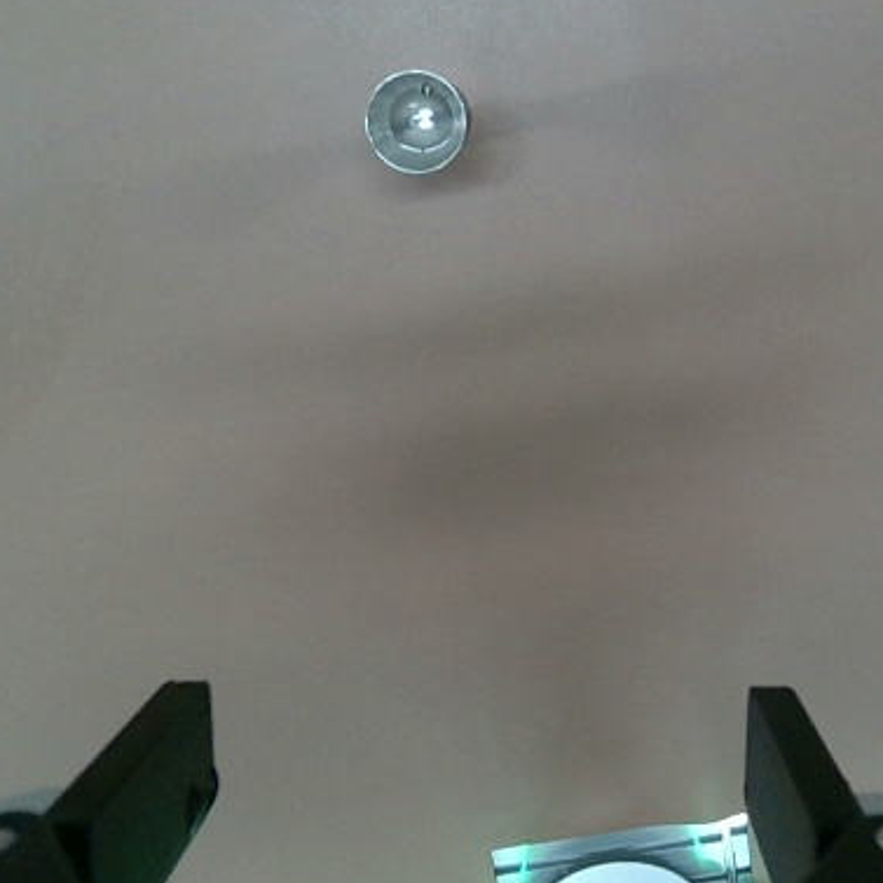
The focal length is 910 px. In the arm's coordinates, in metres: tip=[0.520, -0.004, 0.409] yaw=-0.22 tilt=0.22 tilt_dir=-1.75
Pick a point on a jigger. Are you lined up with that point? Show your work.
Jigger: at (415, 122)
Where the gripper would land: (517, 254)
Offset right in the image ≈ -0.057 m
Offset up in the image ≈ 0.081 m
Image right, in the arm's axes = (cos(yaw), sin(yaw)) = (cos(-0.22), sin(-0.22)) = (0.976, -0.218)
Image up, in the arm's axes = (-sin(yaw), cos(yaw)) = (0.218, 0.976)
Move = offset right × image right + offset up × image up = -0.057 × (0.976, -0.218) + 0.081 × (0.218, 0.976) = (-0.038, 0.091) m
Target = tip + move = (0.520, -0.004) + (-0.038, 0.091) = (0.482, 0.087) m
Distance to move = √((-0.038)² + 0.091²) = 0.099 m
Lined up (within 0.02 m)? 0.099 ≥ 0.02, so no
